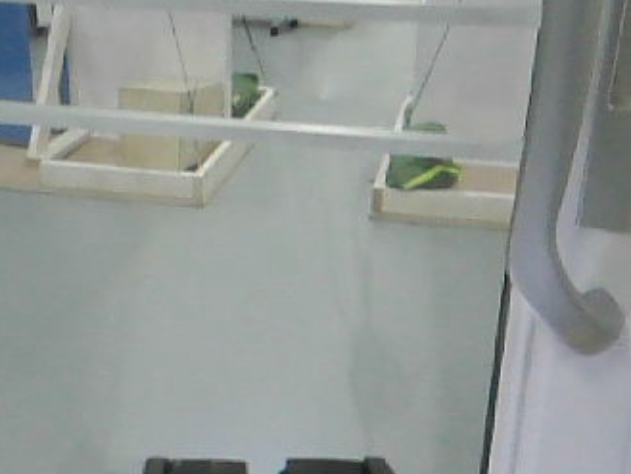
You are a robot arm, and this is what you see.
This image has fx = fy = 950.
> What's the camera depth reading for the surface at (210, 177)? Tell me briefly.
I'd say 53.4 centimeters.
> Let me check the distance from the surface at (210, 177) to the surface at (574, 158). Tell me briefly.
Close to 19.4 centimeters.
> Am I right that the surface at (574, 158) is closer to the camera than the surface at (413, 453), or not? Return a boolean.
True
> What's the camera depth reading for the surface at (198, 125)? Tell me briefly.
Estimated at 52.2 centimeters.
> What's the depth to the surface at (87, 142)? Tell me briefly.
The camera is 54.2 centimeters from the surface at (87, 142).
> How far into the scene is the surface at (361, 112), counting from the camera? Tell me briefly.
50.6 centimeters from the camera.
